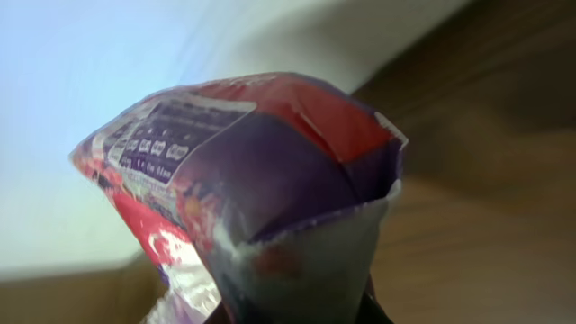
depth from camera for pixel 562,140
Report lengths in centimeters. 15.9
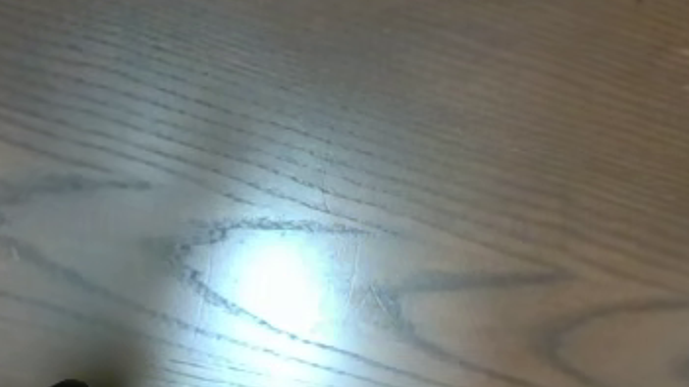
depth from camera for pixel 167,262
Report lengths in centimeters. 32.9
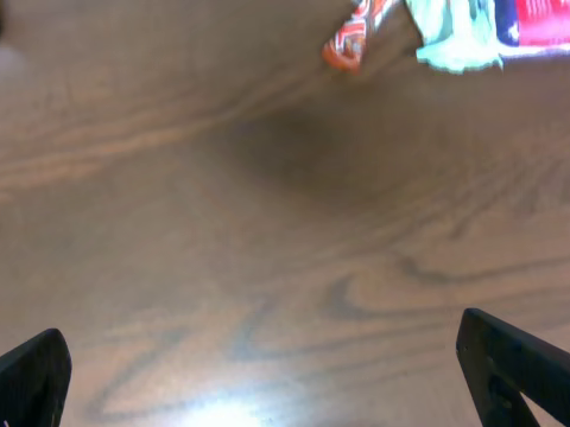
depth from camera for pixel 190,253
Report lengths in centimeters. 36.0
